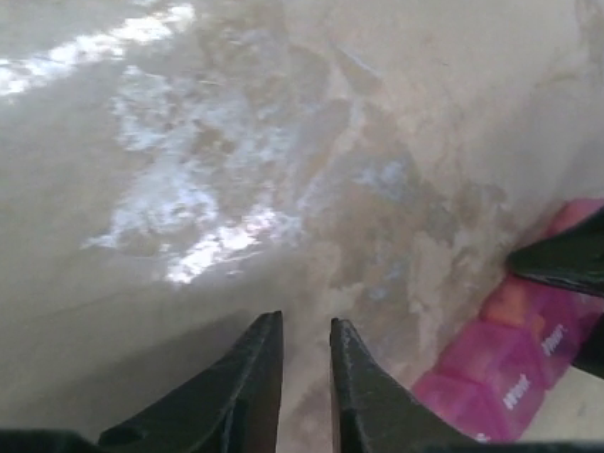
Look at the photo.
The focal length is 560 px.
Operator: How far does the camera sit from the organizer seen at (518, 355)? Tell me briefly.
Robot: I'd say 19.6 cm.
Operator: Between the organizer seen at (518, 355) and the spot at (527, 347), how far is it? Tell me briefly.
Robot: Estimated: 0.7 cm.
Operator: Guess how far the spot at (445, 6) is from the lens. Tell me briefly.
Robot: 19.6 cm, roughly.
